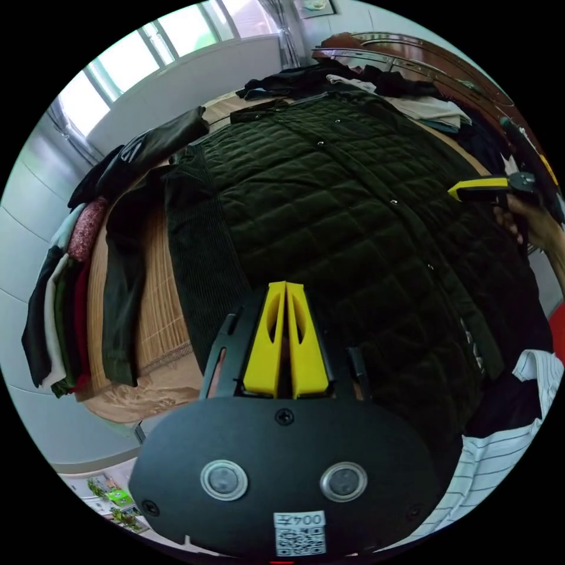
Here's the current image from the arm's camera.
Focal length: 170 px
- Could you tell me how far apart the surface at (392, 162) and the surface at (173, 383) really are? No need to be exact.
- 55 cm
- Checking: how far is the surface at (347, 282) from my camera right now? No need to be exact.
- 18 cm
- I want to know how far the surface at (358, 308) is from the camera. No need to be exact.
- 17 cm
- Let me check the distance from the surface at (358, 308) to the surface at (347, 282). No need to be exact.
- 3 cm
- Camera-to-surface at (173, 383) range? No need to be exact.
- 21 cm
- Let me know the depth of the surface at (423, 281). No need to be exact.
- 17 cm
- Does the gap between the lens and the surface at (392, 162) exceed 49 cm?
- no
